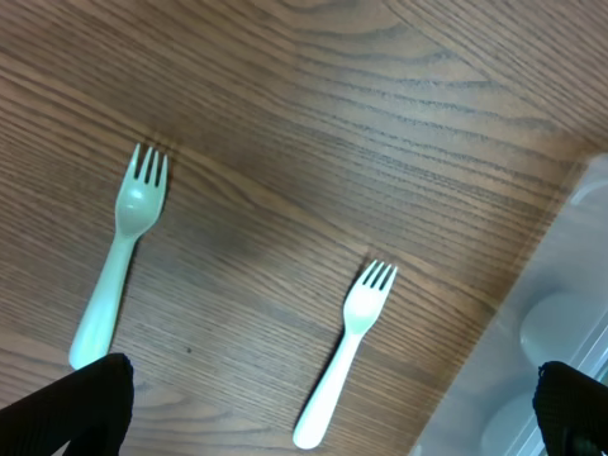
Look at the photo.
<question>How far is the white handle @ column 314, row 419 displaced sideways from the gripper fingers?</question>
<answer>0.6 inches left.</answer>
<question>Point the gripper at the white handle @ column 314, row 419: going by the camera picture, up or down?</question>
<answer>Down.</answer>
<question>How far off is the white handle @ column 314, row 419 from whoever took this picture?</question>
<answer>11.7 inches.</answer>
